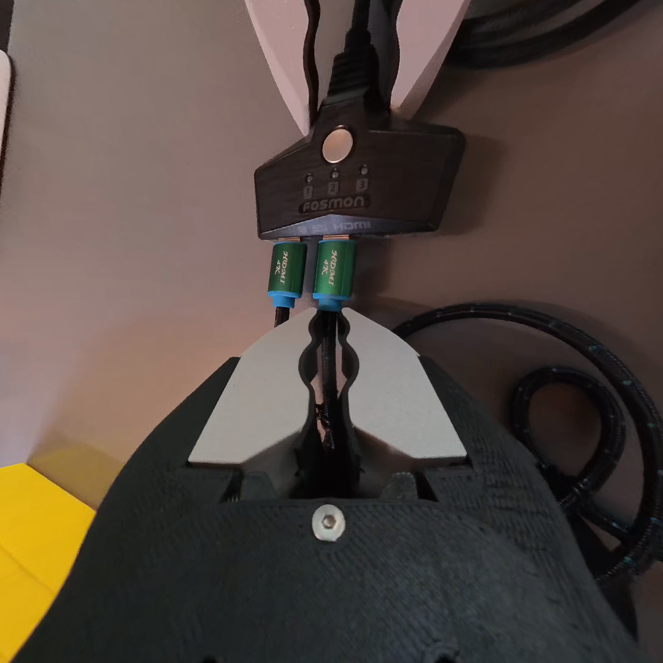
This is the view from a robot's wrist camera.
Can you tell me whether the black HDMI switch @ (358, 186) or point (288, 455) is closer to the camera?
point (288, 455)
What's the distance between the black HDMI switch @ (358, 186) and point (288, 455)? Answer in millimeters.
~106 millimeters
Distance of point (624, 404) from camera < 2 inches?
no
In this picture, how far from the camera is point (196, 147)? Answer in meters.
~0.188 meters
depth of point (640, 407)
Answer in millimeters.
~99 millimeters
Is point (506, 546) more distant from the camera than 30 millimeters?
yes
